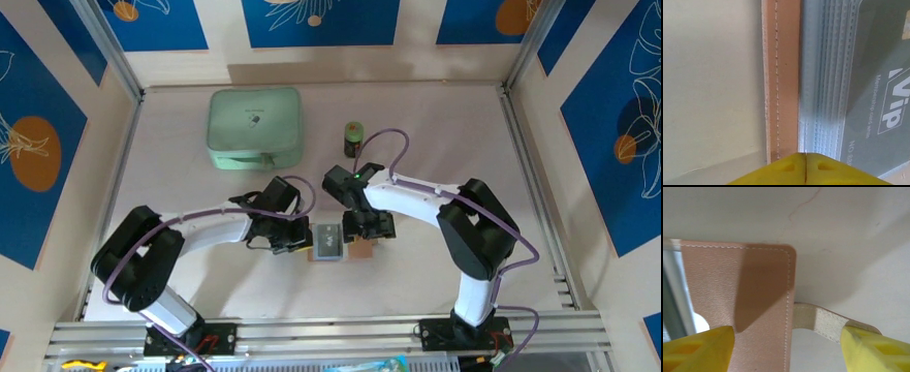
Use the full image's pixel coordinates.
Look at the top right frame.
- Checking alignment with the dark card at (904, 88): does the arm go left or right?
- Confirmed: right.
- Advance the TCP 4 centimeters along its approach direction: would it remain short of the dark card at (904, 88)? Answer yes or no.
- No
